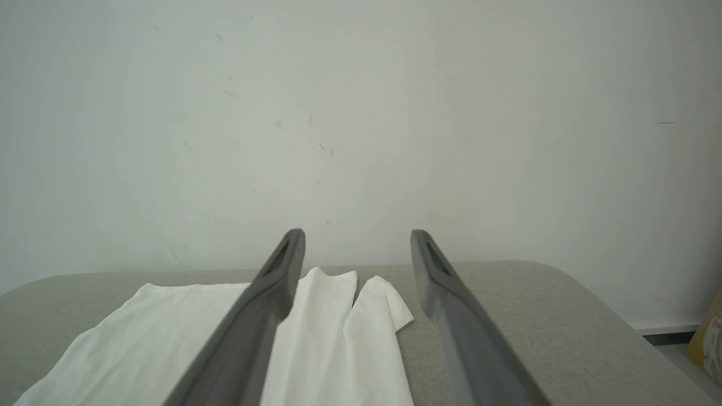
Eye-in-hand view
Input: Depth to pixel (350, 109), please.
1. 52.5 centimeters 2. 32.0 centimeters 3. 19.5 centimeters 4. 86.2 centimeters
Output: 1. 52.5 centimeters
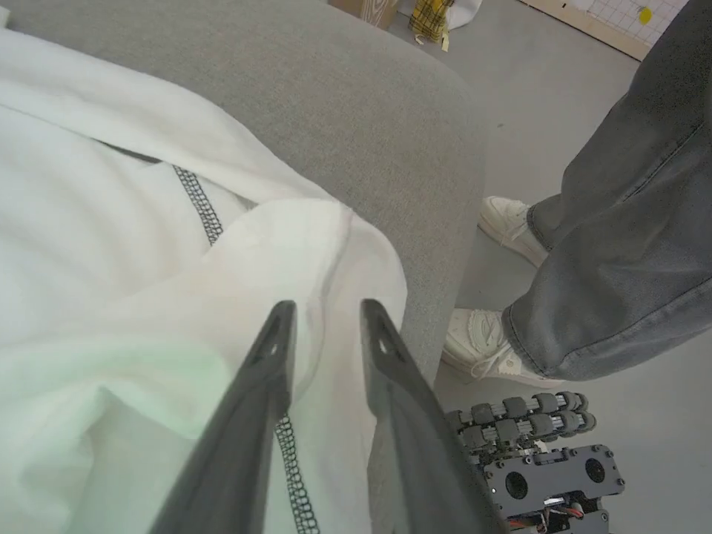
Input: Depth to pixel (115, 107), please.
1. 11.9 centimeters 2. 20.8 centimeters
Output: 2. 20.8 centimeters
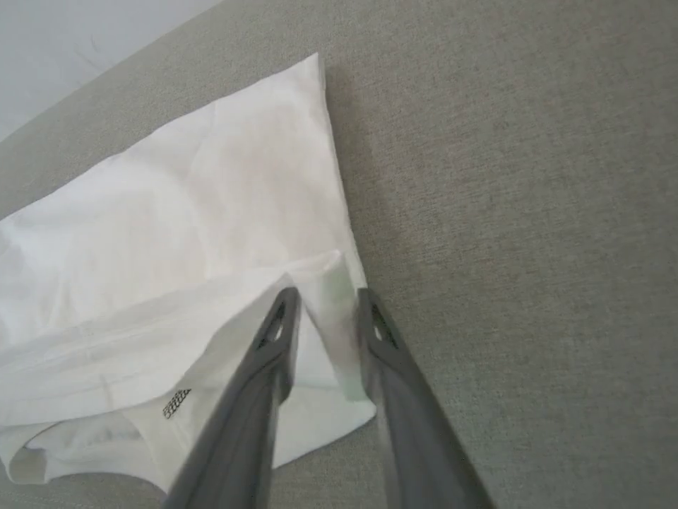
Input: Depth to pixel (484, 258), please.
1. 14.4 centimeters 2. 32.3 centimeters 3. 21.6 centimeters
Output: 1. 14.4 centimeters
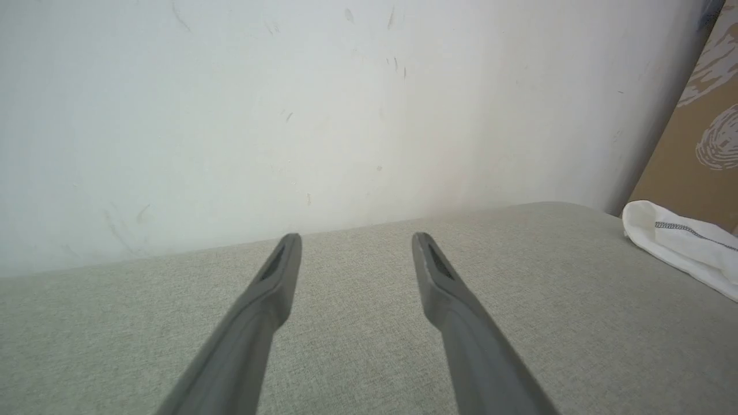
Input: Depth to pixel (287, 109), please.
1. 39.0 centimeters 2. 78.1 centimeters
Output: 1. 39.0 centimeters
